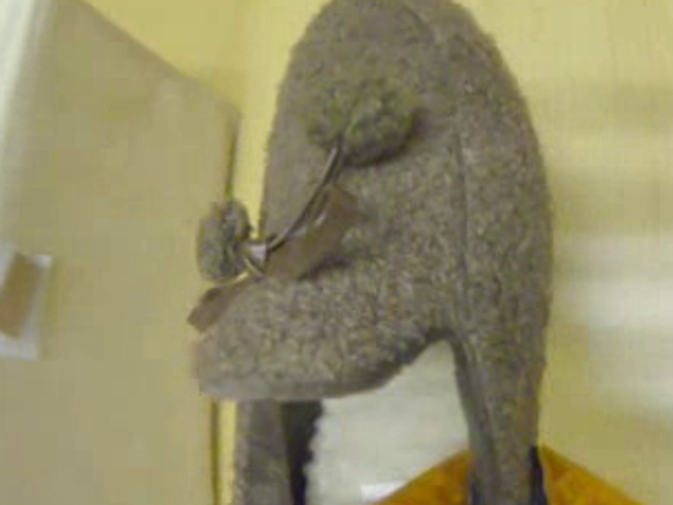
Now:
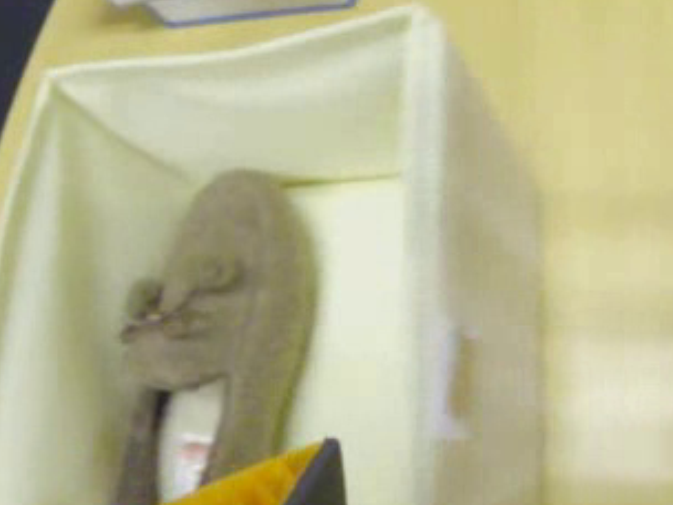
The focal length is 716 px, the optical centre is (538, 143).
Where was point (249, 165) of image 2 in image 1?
out of view
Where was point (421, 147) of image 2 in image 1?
out of view
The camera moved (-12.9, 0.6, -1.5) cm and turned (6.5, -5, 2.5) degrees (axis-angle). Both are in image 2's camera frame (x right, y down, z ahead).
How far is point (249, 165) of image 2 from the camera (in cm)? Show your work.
In image 1: out of view, so can't triangulate
Depth by eye ≈ 34.0 cm
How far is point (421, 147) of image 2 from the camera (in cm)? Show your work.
In image 1: out of view, so can't triangulate
Depth by eye ≈ 21.2 cm
